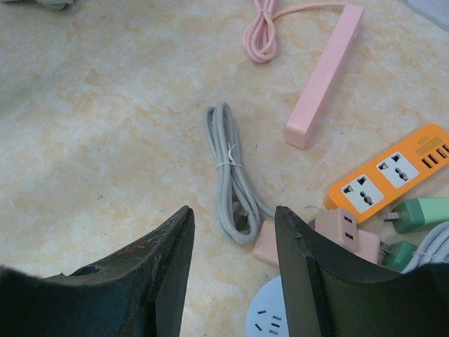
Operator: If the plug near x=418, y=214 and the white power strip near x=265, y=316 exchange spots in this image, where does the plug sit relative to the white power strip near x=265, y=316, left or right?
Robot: left
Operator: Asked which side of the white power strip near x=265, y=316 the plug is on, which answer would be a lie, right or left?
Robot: left
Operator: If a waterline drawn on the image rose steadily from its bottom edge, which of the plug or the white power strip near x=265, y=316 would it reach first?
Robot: the white power strip
